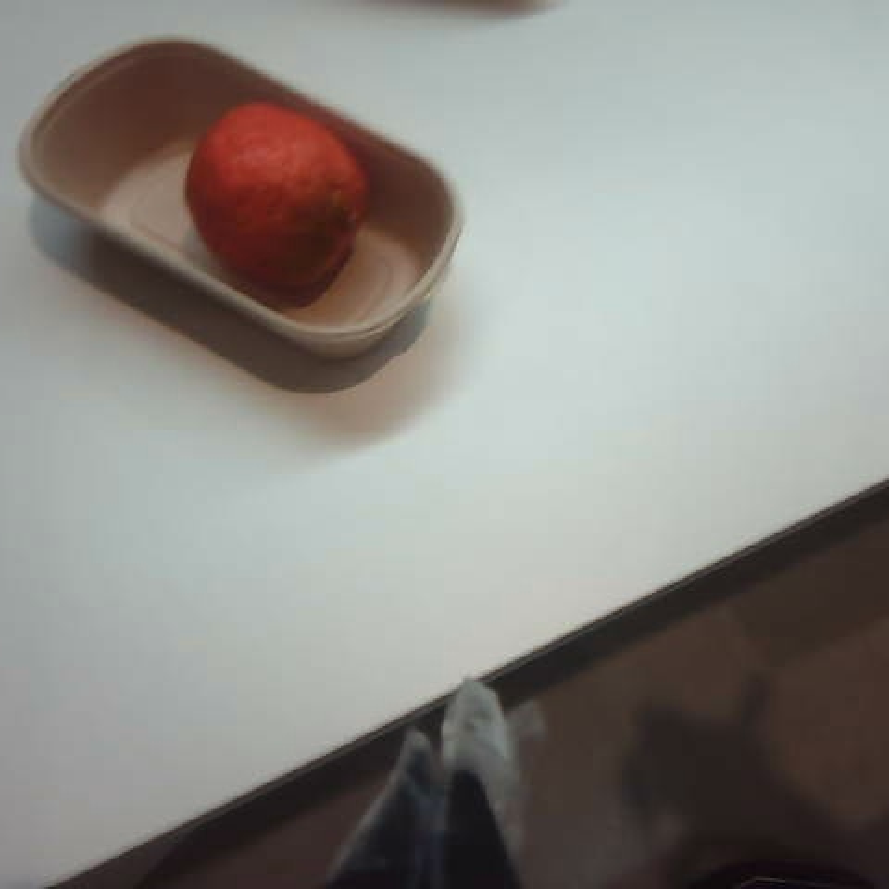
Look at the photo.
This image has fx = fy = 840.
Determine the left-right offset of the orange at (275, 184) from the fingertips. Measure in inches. left by 3.7 inches
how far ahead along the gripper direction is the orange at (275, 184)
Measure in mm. 287 millimeters
